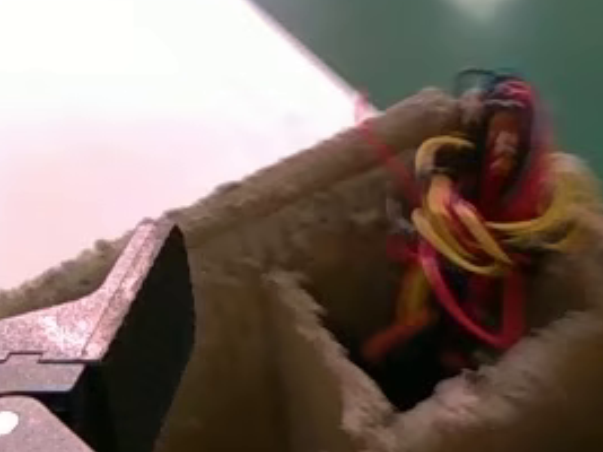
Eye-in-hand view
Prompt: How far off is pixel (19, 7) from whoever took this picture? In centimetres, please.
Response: Roughly 95.6 centimetres

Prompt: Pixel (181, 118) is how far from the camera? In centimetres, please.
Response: Roughly 81.6 centimetres

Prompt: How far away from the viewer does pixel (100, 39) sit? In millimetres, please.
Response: Roughly 904 millimetres

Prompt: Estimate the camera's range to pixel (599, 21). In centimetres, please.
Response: Roughly 193.3 centimetres

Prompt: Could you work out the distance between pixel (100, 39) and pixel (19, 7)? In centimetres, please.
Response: Roughly 10.5 centimetres

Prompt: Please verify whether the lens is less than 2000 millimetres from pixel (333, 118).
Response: Yes

